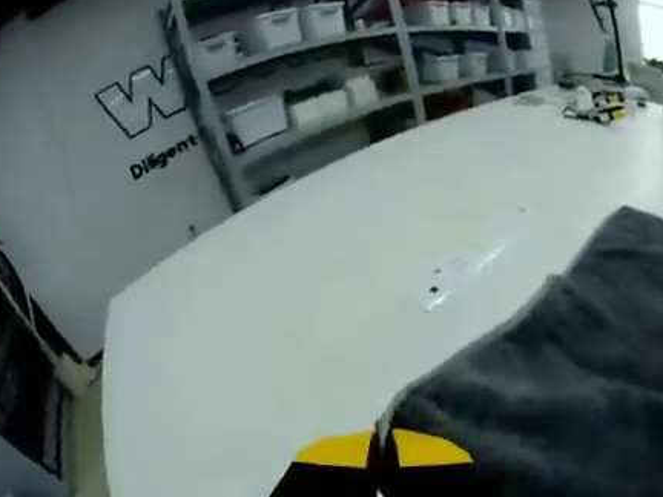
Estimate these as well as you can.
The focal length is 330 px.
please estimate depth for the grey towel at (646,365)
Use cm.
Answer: Roughly 16.9 cm.
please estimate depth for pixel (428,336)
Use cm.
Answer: Roughly 31.3 cm.
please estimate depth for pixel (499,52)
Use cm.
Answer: Roughly 286.1 cm.
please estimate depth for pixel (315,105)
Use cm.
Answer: Roughly 224.3 cm.
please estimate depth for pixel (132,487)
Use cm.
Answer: Roughly 24.6 cm.
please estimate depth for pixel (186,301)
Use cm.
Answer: Roughly 53.9 cm.
